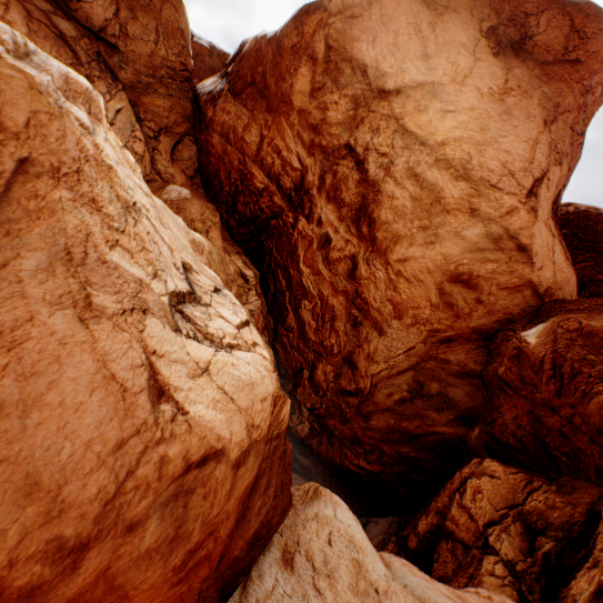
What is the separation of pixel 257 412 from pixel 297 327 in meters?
11.4

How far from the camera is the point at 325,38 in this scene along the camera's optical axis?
45.6 feet

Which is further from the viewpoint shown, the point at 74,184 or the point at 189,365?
the point at 189,365

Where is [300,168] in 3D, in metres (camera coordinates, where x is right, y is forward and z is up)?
(-0.08, 16.79, 6.21)

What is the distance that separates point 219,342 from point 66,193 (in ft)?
11.5

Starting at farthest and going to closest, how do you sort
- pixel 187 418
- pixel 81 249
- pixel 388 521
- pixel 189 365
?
1. pixel 388 521
2. pixel 189 365
3. pixel 187 418
4. pixel 81 249

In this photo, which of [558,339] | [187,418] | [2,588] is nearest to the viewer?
[2,588]

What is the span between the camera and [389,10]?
13754mm

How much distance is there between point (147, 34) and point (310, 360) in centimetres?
1885

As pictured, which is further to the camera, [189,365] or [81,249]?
[189,365]

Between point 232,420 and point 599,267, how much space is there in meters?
29.6

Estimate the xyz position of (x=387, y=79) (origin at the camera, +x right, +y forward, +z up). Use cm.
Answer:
(319, 1372, 835)

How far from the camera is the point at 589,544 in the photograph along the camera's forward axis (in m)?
9.34

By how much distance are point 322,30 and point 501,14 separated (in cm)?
828

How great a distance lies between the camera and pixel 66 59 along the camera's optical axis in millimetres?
13119

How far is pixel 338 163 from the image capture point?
15.4 meters

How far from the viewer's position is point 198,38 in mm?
27230

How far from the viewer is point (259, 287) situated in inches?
749

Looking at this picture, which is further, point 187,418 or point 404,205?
point 404,205

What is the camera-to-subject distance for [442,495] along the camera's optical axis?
40.4ft

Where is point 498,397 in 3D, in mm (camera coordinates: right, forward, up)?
(7881, 14486, -3863)

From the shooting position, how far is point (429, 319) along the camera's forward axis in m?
14.6

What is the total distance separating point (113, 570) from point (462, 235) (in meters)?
14.2
